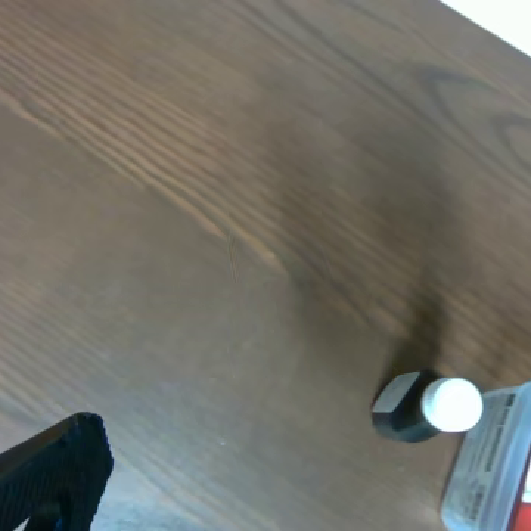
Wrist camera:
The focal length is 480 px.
Q: If x were measured leftward from the right edge, which of the white cap at (450, 404) and the image centre would have the higher x, the object or the centre?
A: the centre
Q: To tow the white cap at (450, 404) further from the centre of the photo, which side of it should the rope be tied to, right or left?
A: right
